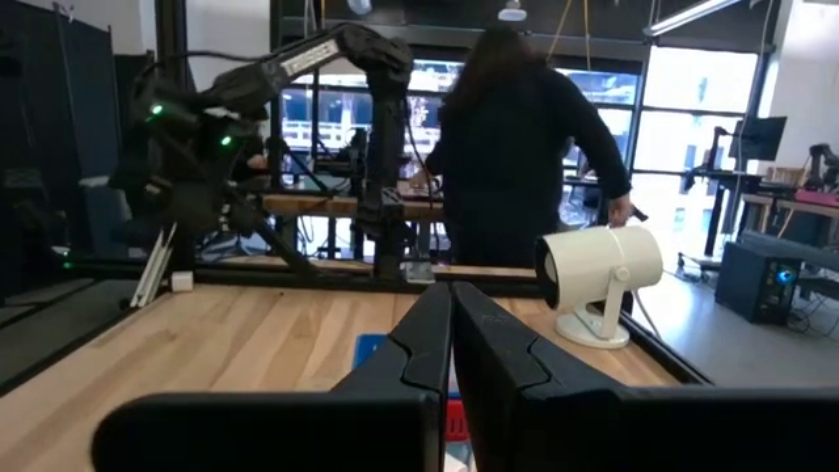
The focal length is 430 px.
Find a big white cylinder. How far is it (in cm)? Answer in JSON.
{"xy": [581, 255], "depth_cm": 57.5}
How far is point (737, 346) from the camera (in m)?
2.425
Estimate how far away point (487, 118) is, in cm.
110.7
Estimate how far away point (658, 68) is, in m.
4.124
